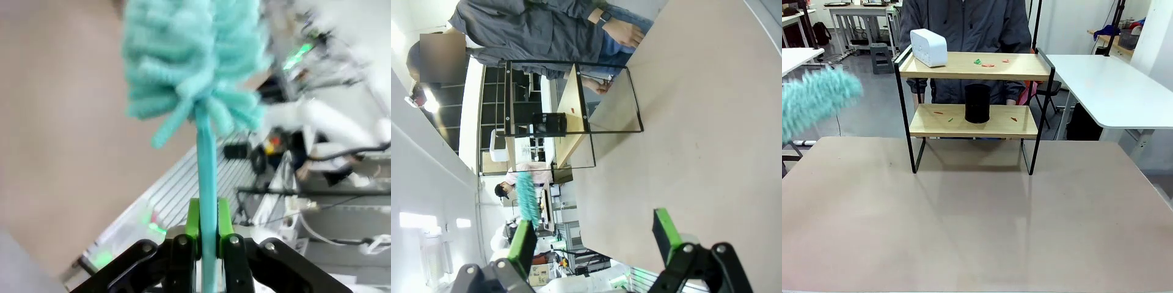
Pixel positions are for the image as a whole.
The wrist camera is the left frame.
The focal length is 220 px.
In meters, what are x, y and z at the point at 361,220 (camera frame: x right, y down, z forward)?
(2.454, 1.047, 2.501)

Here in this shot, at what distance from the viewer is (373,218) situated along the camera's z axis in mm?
2401

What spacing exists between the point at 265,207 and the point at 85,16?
3.447 feet

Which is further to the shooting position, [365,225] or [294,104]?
[365,225]

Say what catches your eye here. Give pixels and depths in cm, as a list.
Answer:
- fluffy teal duster (196, 55): 8.6 cm

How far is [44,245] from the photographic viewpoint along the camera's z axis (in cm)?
27.8

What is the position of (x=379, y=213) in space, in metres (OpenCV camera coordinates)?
(2.749, 0.950, 2.392)

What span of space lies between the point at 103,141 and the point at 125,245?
291 mm

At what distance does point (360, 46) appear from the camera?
253.3 centimetres

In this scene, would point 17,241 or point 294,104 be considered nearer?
point 17,241

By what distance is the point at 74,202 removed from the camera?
1.079 ft

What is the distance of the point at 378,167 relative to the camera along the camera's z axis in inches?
120.31

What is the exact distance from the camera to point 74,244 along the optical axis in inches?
12.57

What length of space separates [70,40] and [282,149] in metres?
1.237

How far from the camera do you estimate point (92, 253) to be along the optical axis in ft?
1.557

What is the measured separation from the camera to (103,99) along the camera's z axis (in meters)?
0.381

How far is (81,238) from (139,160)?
193 mm

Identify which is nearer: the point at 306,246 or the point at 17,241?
the point at 17,241
